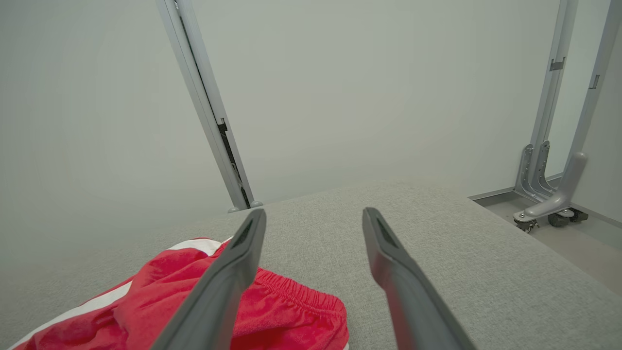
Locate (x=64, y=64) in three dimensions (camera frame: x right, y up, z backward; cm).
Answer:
(-56.5, 29.9, -51.7)

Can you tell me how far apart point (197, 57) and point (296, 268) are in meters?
0.57

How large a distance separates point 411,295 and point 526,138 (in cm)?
103.3

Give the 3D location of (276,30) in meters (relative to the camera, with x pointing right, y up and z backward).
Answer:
(-0.083, 0.397, -0.571)

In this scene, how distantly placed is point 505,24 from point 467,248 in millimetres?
723

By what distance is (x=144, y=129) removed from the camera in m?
0.61

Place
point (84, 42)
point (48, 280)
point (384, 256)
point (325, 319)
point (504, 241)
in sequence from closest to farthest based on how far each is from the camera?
point (384, 256) → point (325, 319) → point (504, 241) → point (48, 280) → point (84, 42)

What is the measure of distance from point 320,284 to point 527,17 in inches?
35.68

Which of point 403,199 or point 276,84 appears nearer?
point 403,199

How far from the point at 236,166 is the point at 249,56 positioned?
290mm

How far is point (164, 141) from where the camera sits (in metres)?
0.63

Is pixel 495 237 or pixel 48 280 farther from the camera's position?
pixel 48 280

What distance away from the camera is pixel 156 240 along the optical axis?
39.8 centimetres

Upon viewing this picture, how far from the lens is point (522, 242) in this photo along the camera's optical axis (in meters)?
0.27

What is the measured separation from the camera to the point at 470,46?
0.64 m

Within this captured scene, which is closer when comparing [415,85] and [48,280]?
[48,280]

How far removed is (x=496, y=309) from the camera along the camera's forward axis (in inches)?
7.91

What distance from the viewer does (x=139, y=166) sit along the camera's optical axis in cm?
63.8

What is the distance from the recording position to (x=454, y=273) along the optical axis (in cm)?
24.1

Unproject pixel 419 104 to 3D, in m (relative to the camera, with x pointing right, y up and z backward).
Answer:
(0.315, 0.265, -0.694)

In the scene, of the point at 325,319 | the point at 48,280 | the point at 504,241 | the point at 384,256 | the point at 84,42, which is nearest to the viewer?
the point at 384,256

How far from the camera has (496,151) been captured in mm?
797

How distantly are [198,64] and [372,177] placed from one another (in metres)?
0.58
